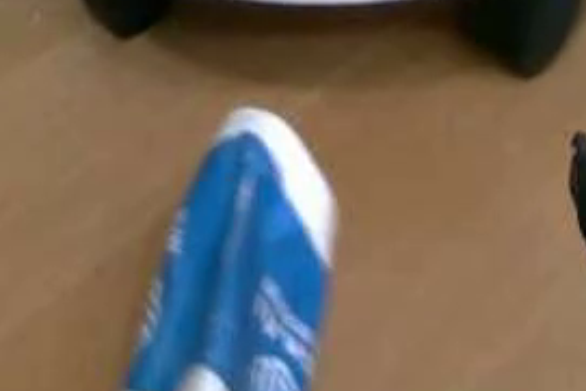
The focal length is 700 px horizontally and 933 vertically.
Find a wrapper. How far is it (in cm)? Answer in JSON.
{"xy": [230, 344], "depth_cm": 24.2}
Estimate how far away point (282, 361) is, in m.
0.265
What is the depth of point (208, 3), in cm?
44.4
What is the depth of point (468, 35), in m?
0.381
